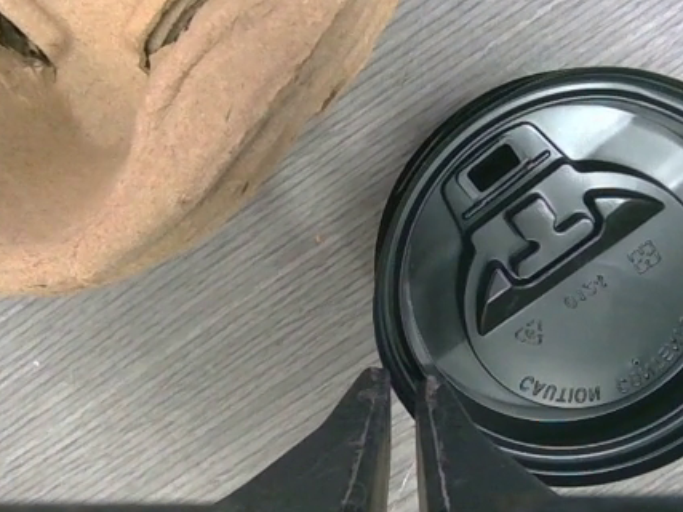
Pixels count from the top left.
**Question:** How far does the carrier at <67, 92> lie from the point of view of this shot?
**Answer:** 5.6 in

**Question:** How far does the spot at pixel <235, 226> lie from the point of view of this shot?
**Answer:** 7.2 in

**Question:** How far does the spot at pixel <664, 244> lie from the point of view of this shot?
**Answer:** 5.7 in

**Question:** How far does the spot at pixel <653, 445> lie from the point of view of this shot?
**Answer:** 5.9 in

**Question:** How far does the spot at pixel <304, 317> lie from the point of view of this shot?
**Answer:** 7.2 in

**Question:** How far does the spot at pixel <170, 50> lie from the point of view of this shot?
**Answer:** 4.1 in

